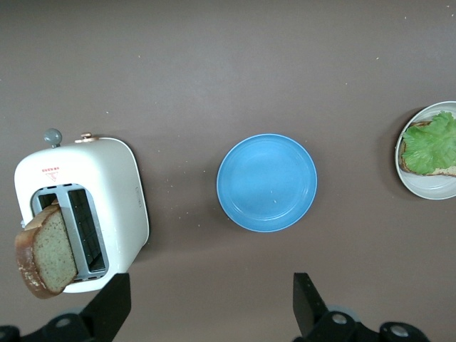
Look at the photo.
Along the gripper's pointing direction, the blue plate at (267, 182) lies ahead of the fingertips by 39.5 centimetres.
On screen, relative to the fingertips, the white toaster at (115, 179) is higher.
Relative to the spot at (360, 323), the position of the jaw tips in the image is higher.
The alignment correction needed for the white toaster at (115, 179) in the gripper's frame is 16.7 centimetres left and 3.1 centimetres up.
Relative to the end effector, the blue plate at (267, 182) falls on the right.
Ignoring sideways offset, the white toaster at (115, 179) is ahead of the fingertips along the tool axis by 26.1 centimetres.
